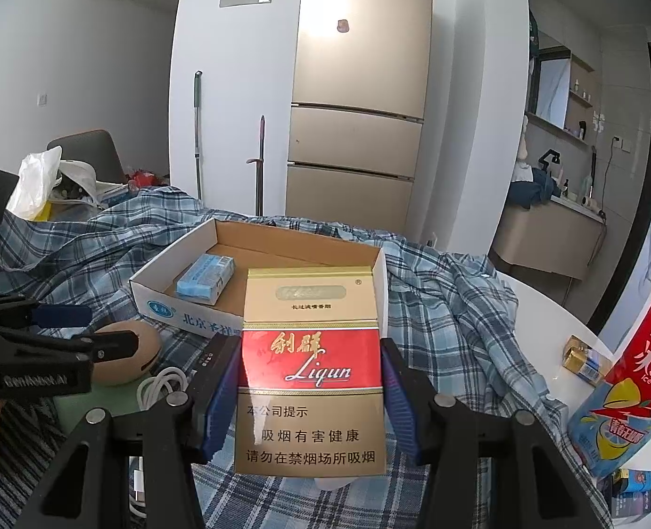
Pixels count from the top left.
> How much further away from here is the open cardboard box @ <158, 293> than the spot at <315, 269> (inches)? Format: JSON
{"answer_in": 4.0}
> quick check: the blue tissue pack or the spot at <449, 418> closer to cam? Format: JSON
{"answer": "spot at <449, 418>"}
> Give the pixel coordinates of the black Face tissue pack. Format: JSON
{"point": null}
> Depth estimate for the spot at <335, 82>, please. (Unit: inches) Format: JSON
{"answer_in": 37.5}
